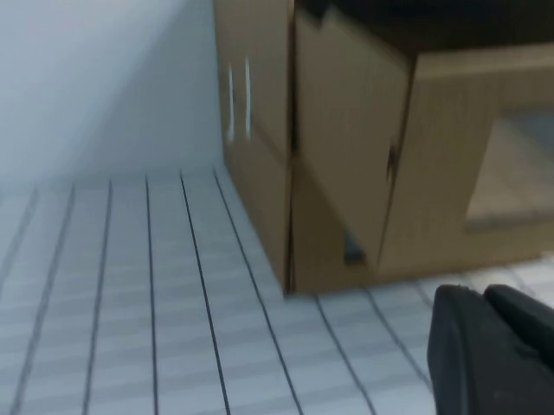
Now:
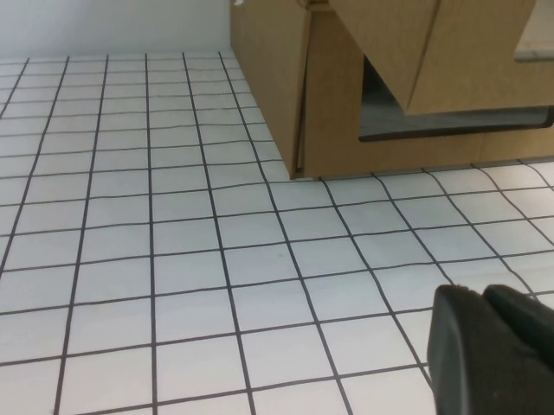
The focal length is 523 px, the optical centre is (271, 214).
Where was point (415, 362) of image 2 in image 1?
out of view
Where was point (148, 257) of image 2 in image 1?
[151, 382]
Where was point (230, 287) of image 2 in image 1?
[229, 409]
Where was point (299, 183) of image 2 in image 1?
[291, 300]
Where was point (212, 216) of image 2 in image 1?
[211, 337]
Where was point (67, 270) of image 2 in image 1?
[77, 398]
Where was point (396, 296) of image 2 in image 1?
[386, 411]
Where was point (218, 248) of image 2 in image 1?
[217, 370]
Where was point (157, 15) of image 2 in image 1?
[157, 147]
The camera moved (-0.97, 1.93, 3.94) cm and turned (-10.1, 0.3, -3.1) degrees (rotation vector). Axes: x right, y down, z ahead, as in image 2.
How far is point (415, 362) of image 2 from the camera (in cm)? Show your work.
Match in image 1: out of view, so can't triangulate
Estimated depth ≈ 29.4 cm
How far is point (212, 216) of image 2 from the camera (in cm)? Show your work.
Match in image 1: (211, 337)
Lens distortion: small
Without the rotation = (211, 337) rotated by (10.1, -0.3, 3.1) degrees = (206, 239)
Parallax in y = 239 − 216 = 23 px
Pixels from centre = 239 − 214 = 25 px
Depth = (focal length × move down − pixels from centre × move ahead) / parallax = (523 × 1.93 − 25 × 3.94) / 23 = (1009.39 − 98.5) / 23 = 910.89 / 23 = 39.6 cm
